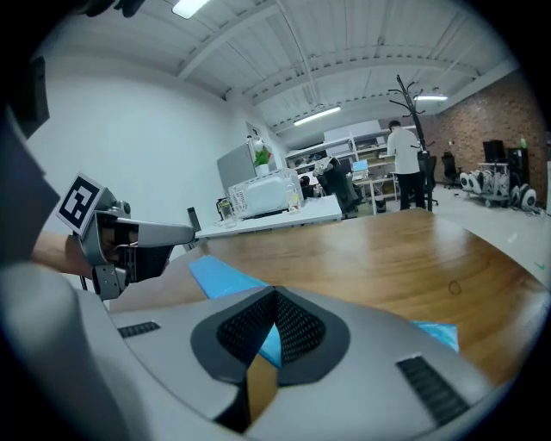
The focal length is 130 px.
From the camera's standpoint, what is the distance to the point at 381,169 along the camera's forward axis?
2.61 meters

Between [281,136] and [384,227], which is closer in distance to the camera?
[384,227]

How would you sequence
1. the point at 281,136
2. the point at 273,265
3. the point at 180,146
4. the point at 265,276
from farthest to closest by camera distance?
the point at 281,136
the point at 180,146
the point at 273,265
the point at 265,276

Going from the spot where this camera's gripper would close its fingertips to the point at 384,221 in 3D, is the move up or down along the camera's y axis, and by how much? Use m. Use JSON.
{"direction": "up", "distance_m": 0.046}

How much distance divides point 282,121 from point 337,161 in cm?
251.5

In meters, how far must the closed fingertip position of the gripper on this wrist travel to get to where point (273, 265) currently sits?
0.18

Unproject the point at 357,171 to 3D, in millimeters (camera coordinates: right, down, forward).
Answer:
(1686, -963, 2283)

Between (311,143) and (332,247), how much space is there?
15.294 feet

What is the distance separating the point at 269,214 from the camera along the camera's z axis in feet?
2.71

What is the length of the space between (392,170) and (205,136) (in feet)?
13.05

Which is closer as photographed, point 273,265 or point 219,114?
point 273,265

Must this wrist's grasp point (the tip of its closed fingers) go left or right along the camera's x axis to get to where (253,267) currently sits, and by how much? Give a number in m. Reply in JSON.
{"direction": "left", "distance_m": 0.043}

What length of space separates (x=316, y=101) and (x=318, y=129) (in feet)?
3.21

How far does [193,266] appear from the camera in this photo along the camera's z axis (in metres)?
0.36

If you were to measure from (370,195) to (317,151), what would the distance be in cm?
184.9

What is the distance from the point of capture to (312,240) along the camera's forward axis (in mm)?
348

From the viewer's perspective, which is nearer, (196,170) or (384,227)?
(384,227)

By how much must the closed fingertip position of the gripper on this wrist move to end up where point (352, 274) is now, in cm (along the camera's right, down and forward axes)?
(13.3, 3.6, 7.6)

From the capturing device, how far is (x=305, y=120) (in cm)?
255.4

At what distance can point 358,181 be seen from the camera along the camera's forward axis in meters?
2.17

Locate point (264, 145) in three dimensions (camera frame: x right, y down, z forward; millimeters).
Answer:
(-117, -870, 1416)

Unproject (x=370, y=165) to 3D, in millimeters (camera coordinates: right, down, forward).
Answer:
(2304, -1285, 2567)

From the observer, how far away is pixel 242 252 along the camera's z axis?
40.6 cm

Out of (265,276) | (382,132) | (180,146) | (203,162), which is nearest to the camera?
(265,276)

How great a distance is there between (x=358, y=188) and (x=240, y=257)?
206.5 cm

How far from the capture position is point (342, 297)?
14.9 cm

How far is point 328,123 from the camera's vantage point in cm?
307.2
